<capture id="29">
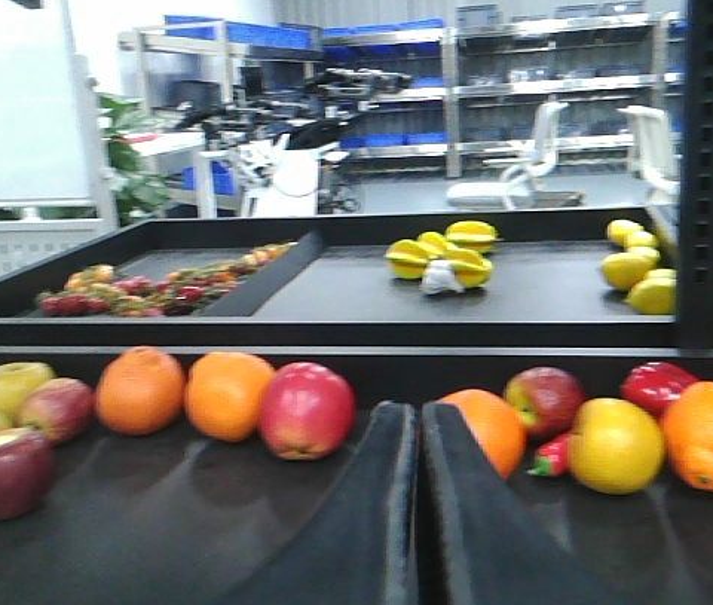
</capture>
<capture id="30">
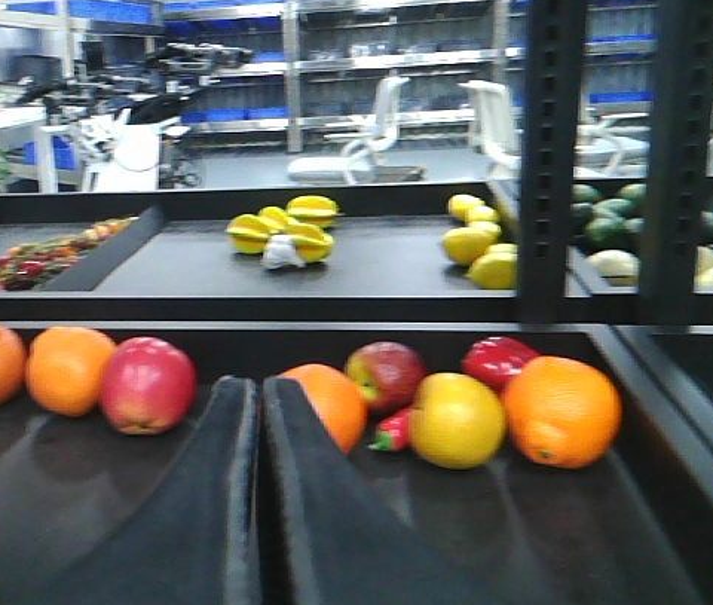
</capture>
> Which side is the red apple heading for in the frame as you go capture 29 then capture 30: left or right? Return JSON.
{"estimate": "left"}
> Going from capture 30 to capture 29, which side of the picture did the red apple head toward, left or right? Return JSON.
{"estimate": "right"}
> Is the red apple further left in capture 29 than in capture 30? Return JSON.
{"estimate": "no"}
